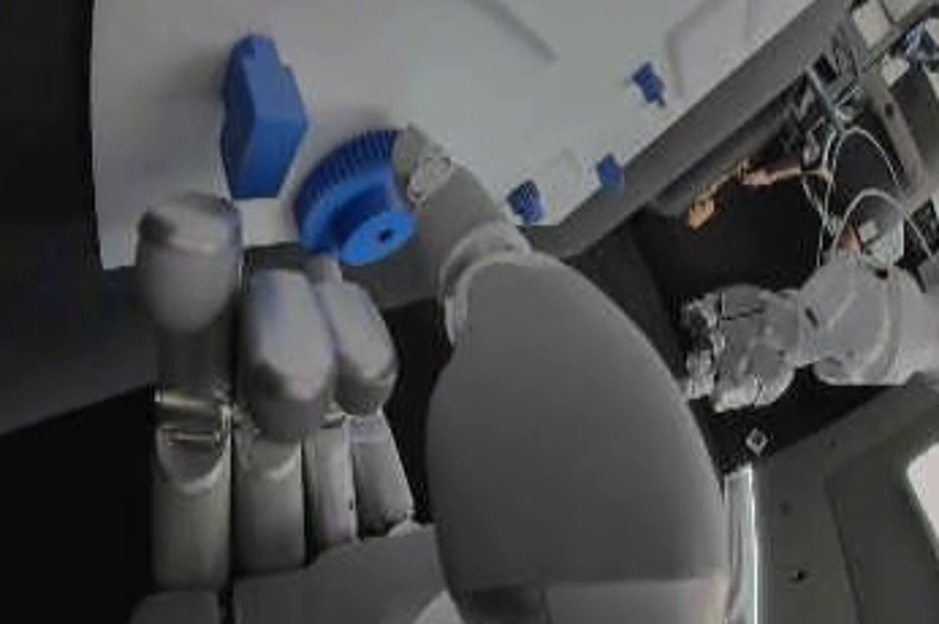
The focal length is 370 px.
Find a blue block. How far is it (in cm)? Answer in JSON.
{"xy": [264, 128], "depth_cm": 6.6}
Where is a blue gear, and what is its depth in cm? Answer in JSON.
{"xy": [348, 204], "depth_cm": 12.9}
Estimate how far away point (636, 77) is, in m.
0.17
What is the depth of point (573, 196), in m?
0.32
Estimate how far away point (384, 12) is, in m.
0.09
